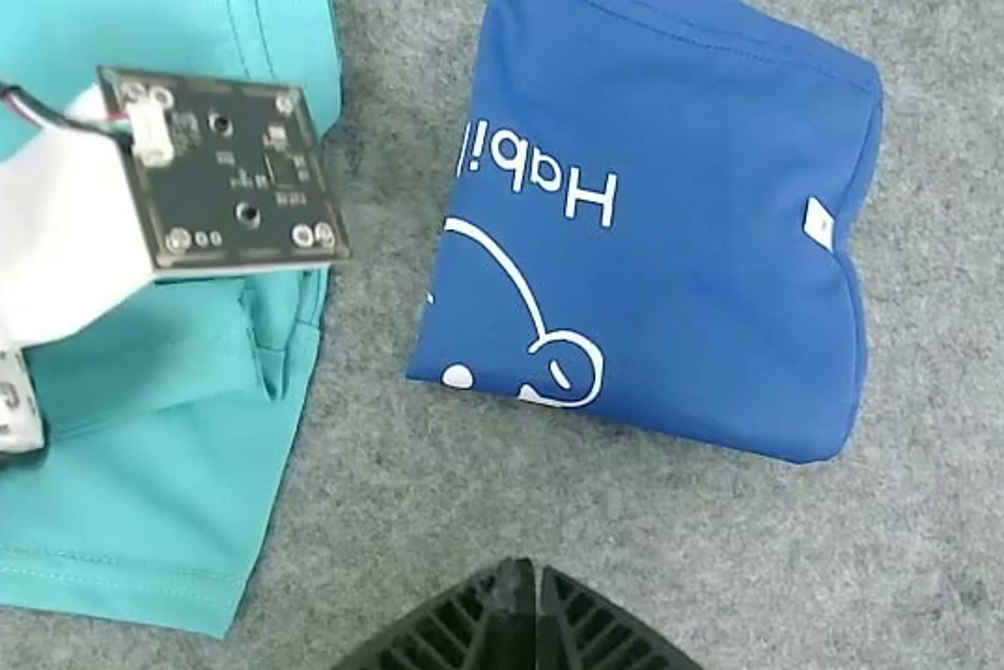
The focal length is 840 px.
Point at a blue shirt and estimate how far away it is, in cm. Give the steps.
Position in the image: (667, 245)
Endpoints: (457, 165), (848, 249)
Span in pixels = √((848 − 457)² + (249 − 165)²) = 400 px
Physical span ≈ 14.3 cm
Depth = focal length × physical span ÷ span in pixels = 840 × 14.3 ÷ 400 = 30.0 cm
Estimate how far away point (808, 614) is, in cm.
31.8
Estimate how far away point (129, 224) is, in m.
0.142
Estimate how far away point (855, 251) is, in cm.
34.3
